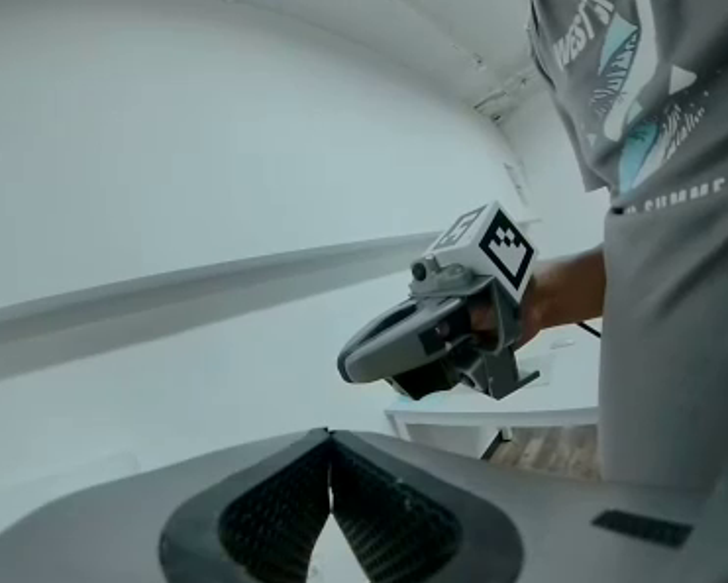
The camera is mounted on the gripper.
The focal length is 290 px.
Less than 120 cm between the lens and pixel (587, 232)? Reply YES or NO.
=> NO
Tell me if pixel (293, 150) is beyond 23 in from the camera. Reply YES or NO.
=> YES
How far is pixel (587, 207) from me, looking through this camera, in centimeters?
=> 260.9 cm
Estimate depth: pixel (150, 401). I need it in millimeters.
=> 666 mm
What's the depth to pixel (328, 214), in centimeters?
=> 110.9 cm
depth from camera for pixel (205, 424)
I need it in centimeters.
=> 74.6 cm
